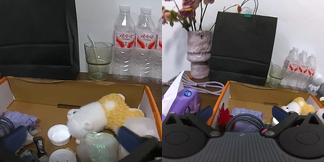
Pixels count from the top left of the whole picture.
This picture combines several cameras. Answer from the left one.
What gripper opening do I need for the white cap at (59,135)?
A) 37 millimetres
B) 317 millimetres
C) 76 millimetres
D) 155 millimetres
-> A
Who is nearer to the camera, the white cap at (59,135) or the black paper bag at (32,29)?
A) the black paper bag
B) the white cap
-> B
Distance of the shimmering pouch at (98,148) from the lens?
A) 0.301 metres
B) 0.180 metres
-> B
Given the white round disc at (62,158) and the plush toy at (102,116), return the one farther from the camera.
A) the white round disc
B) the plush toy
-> B
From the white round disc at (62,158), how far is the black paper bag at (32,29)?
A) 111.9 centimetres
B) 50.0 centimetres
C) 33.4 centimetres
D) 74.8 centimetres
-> C
